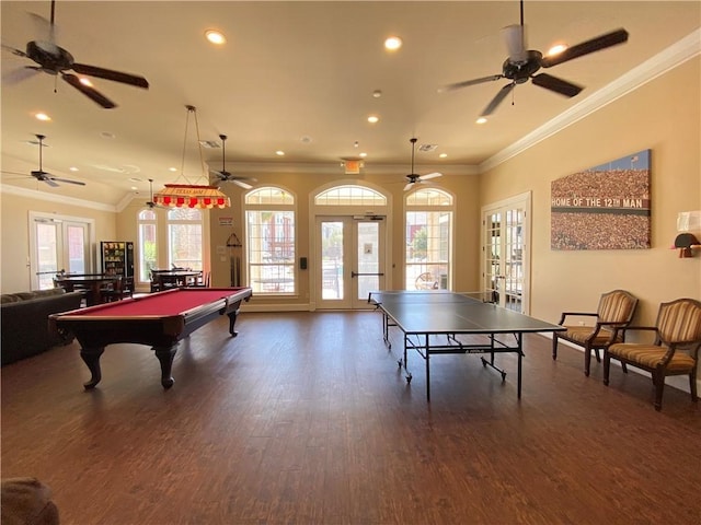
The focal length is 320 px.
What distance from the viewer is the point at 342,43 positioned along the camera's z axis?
9.96ft

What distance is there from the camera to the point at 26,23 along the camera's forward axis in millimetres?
2773

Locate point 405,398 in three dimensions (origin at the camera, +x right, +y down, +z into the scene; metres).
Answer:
(0.52, 1.27, 3.03)

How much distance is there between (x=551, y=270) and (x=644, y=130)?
2.12 metres

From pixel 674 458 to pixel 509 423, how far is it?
0.97m

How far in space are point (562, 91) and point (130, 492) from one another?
167 inches

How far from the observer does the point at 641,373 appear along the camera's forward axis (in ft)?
11.7

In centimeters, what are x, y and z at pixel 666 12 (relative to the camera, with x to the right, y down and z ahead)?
(257, -203, 264)

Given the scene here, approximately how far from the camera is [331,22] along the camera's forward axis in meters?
2.76

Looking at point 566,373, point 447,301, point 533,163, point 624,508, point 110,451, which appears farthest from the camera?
point 533,163

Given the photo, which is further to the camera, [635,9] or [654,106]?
[654,106]

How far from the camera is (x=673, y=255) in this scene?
3234 mm

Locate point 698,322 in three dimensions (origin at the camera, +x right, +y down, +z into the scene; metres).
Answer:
(3.09, 0.53, 2.89)

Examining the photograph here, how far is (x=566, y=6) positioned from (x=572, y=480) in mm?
3429

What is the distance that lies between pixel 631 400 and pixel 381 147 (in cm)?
499

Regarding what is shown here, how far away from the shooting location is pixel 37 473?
2.03 meters

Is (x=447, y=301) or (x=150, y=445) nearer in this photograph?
(x=150, y=445)

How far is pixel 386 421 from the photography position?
2625 mm

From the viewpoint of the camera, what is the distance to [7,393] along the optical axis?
313 cm

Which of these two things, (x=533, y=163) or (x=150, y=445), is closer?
(x=150, y=445)

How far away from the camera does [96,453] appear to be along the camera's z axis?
223 cm

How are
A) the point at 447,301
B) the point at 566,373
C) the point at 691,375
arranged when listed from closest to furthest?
the point at 691,375, the point at 566,373, the point at 447,301

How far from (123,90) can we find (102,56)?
0.71 m
